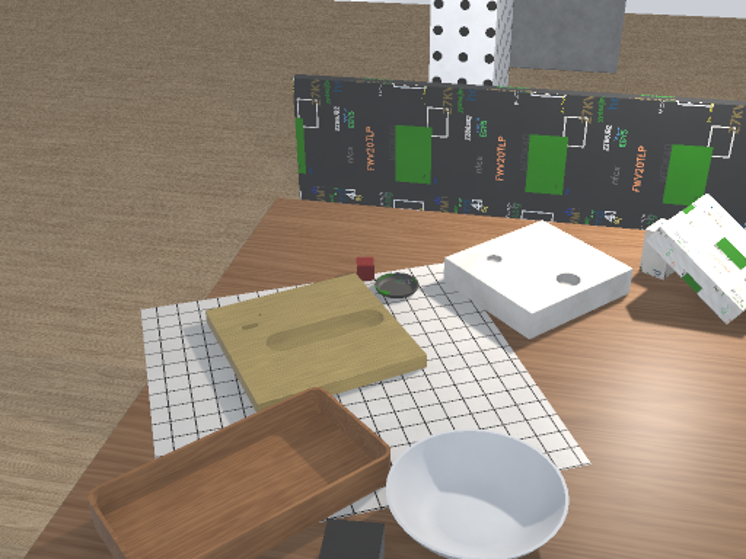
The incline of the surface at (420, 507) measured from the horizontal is 32°.
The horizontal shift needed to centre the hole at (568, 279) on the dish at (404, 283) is 21.2 cm.
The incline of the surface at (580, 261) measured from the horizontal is 0°.
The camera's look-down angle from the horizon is 32°.
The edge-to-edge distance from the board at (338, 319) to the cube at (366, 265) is 0.9 cm.
